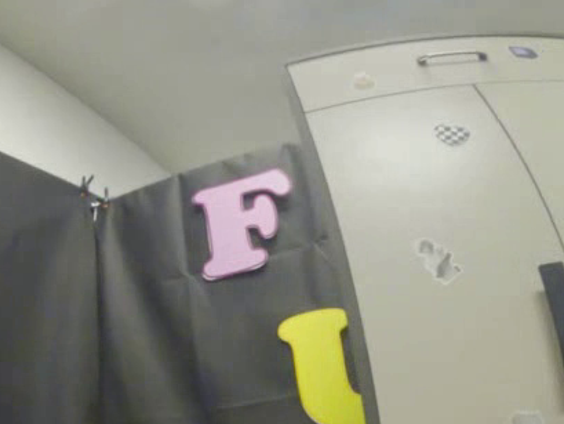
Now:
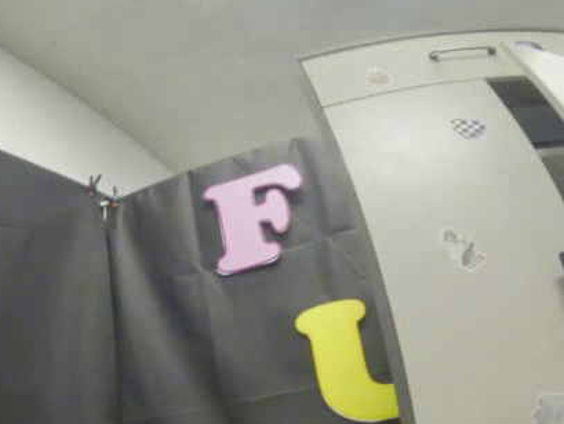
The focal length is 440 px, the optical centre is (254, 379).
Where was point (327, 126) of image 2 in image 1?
[308, 132]
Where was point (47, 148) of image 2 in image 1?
[42, 148]
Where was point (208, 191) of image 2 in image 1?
[198, 195]
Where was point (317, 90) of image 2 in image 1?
[301, 95]
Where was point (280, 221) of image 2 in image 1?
[267, 227]
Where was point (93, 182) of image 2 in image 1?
[85, 183]
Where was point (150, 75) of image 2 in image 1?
[150, 77]
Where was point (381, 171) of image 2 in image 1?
[359, 180]
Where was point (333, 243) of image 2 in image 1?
[319, 251]
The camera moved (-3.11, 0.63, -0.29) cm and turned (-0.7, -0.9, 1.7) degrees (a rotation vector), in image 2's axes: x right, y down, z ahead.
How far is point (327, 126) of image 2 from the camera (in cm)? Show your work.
Match in image 1: (308, 132)
Lens distortion: too large to triangulate
Estimated depth ~ 54.1 cm
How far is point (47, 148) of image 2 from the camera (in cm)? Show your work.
Match in image 1: (42, 148)
Lens distortion: too large to triangulate
Estimated depth ~ 160.1 cm
